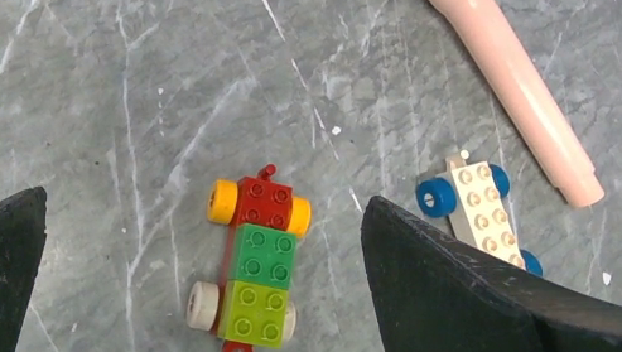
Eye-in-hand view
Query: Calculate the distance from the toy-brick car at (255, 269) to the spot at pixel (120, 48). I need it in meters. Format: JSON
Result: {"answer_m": 0.17}
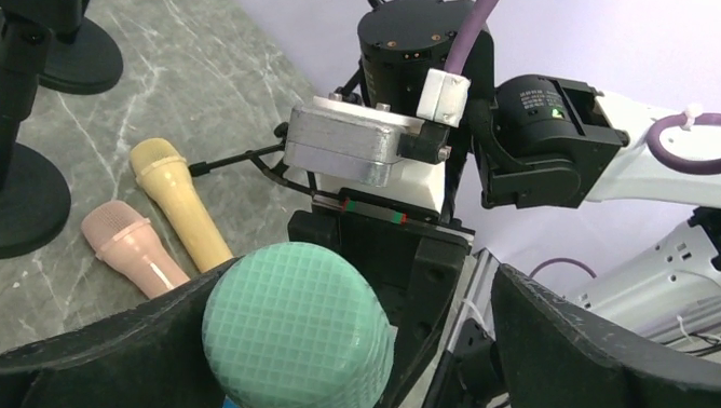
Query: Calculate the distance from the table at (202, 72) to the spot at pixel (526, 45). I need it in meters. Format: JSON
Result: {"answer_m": 0.45}
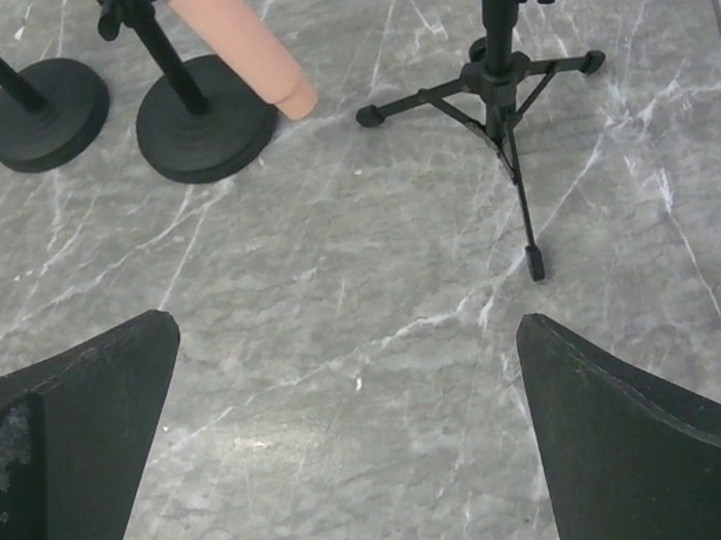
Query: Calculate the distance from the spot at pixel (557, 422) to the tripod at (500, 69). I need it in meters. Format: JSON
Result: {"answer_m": 0.26}
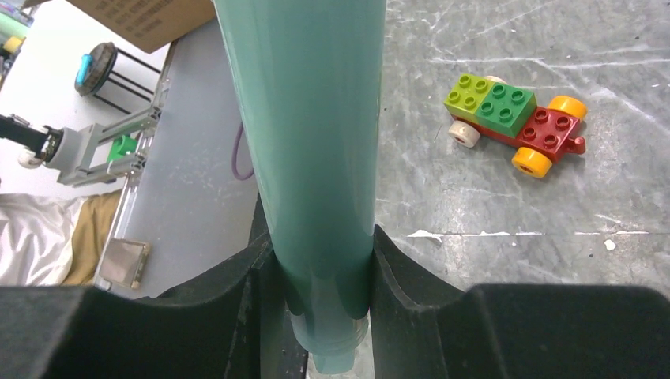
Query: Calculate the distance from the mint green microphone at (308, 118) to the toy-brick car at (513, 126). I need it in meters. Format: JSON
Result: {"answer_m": 0.23}
